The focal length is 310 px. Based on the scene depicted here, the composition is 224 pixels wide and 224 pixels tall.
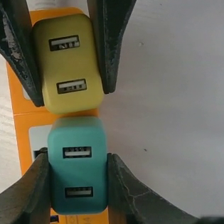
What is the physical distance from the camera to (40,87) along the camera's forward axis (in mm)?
128

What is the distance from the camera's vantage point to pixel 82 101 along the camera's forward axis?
129 mm

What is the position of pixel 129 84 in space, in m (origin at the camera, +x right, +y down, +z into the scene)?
(0.011, -0.018, 0.206)

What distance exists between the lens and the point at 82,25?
12.6 cm

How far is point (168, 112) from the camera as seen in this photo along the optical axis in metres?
0.210

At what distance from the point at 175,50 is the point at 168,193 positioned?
0.097m

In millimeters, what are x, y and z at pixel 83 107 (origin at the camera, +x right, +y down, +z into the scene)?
(-12, -2, 130)

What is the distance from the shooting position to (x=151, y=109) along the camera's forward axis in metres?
0.209

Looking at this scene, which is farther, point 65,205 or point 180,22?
point 180,22

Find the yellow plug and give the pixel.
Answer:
[70, 62]

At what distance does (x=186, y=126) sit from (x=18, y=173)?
12.0 centimetres

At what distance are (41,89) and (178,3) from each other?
0.117 meters

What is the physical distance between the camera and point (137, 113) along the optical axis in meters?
0.208

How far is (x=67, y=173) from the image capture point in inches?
5.14

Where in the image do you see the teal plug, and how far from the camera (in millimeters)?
(78, 167), 131 millimeters

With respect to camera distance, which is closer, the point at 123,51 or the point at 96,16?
the point at 96,16

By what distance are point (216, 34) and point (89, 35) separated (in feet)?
0.363

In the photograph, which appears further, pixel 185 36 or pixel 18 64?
pixel 185 36

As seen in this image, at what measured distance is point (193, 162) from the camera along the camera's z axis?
21.5cm
